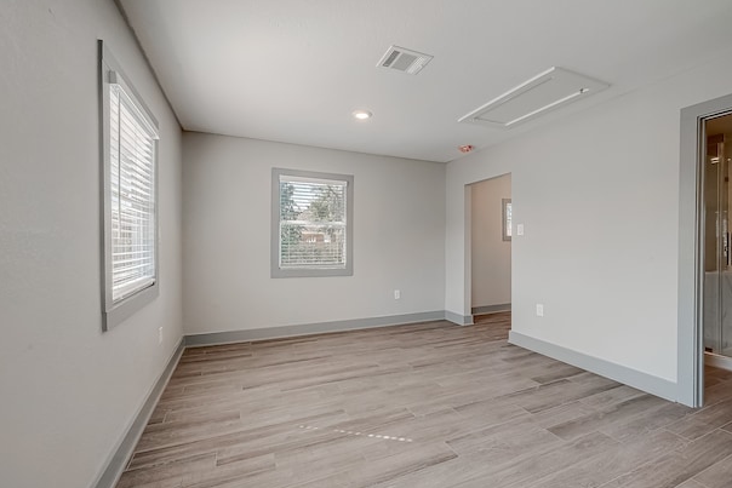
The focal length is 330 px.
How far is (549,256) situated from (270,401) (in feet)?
9.93

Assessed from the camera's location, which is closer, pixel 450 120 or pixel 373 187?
pixel 450 120

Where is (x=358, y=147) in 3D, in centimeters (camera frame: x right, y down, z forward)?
(-10, -126, 426)

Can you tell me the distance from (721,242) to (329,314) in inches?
180

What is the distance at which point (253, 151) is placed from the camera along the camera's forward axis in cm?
395

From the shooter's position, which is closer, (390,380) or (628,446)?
(628,446)

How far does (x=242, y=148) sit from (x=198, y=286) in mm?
1700

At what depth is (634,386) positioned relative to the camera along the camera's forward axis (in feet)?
8.78

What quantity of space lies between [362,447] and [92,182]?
196cm

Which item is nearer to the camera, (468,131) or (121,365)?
(121,365)

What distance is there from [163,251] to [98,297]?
1.40 meters

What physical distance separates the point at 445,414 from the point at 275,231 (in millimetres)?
2785

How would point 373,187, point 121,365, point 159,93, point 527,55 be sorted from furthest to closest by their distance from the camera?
point 373,187
point 159,93
point 527,55
point 121,365

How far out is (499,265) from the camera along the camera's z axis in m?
5.72

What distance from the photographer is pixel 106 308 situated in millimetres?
1550

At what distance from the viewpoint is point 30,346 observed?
103cm

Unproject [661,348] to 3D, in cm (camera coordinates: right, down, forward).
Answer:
(229, 81, 253)

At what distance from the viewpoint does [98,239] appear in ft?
5.06

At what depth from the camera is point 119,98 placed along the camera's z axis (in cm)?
183

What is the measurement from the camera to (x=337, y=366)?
3167 millimetres

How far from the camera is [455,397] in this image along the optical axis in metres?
2.52

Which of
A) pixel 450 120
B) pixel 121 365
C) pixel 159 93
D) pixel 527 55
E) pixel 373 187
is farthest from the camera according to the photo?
pixel 373 187

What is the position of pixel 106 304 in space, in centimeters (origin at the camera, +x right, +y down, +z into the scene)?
(-124, 29, 155)
